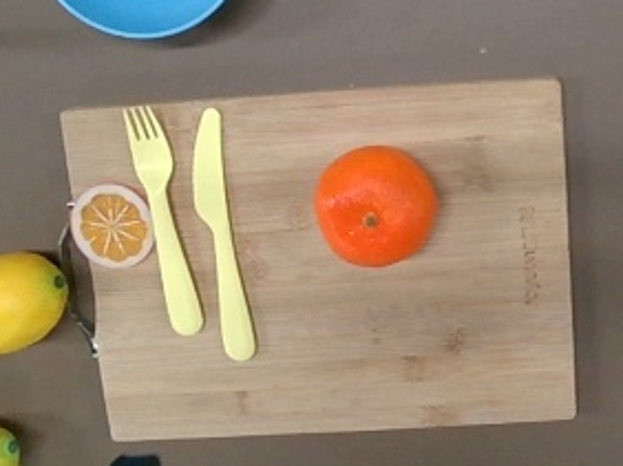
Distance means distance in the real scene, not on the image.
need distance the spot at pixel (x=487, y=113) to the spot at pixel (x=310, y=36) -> roughly 12.7 cm
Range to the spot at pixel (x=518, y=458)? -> roughly 61.2 cm
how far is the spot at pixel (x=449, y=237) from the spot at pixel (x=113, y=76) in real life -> roughly 24.8 cm
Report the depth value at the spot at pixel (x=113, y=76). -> roughly 59.6 cm
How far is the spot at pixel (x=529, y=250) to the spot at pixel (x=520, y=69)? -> roughly 12.1 cm
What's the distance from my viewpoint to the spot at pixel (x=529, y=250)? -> roughly 56.0 cm
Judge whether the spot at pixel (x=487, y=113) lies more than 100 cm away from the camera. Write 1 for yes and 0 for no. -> 0
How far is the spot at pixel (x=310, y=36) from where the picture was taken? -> roughly 56.3 cm
